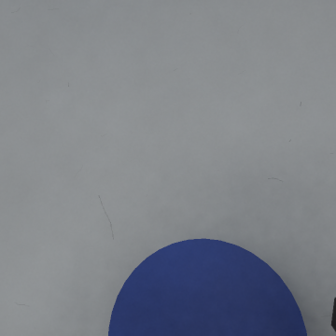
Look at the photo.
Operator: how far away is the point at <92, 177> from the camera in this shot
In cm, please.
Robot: 24.3 cm
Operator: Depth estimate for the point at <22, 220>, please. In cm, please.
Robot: 24.7 cm
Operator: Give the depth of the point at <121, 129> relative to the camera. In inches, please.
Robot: 9.8 in
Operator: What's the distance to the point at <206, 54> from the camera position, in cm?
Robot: 25.1 cm
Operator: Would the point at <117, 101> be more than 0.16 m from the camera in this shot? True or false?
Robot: true
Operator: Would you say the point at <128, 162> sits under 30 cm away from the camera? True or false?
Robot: true
